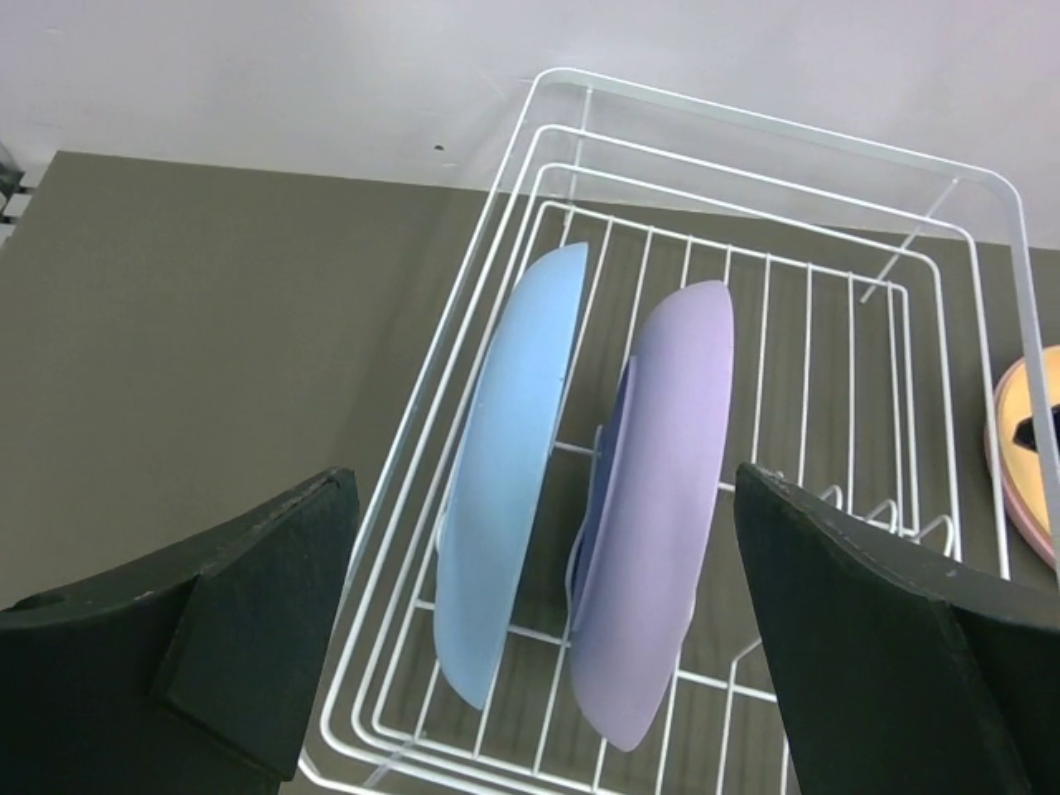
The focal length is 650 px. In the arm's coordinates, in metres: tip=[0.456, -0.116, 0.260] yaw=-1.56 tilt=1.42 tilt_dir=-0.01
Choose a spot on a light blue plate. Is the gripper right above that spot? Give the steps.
Light blue plate: at (505, 481)
Where the gripper would land: (522, 554)
Gap right in the picture ≈ -0.006 m
Gap up in the picture ≈ 0.020 m
Picture right, in the arm's axes = (cos(yaw), sin(yaw)) = (cos(-1.56), sin(-1.56)) = (0.011, -1.000)
Picture up, in the arm's axes = (-sin(yaw), cos(yaw)) = (1.000, 0.011)
Move = gap right × picture right + gap up × picture up = -0.006 × (0.011, -1.000) + 0.020 × (1.000, 0.011) = (0.020, 0.006) m
Target = tip + move = (0.456, -0.116) + (0.020, 0.006) = (0.476, -0.110) m
Length of the move = √(0.020² + 0.006²) = 0.021 m
Lined up (within 0.02 m)? 0.021 ≥ 0.02, so no
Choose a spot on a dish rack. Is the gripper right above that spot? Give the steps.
Dish rack: at (746, 116)
Where the gripper would land: (522, 554)
Gap right in the picture ≈ 0.153 m
Gap up in the picture ≈ 0.329 m
Picture right, in the arm's axes = (cos(yaw), sin(yaw)) = (cos(-1.56), sin(-1.56)) = (0.011, -1.000)
Picture up, in the arm's axes = (-sin(yaw), cos(yaw)) = (1.000, 0.011)
Move = gap right × picture right + gap up × picture up = 0.153 × (0.011, -1.000) + 0.329 × (1.000, 0.011) = (0.331, -0.149) m
Target = tip + move = (0.456, -0.116) + (0.331, -0.149) = (0.787, -0.265) m
Length of the move = √(0.331² + (-0.149)²) = 0.363 m
Lined up (within 0.02 m)? 0.363 ≥ 0.02, so no
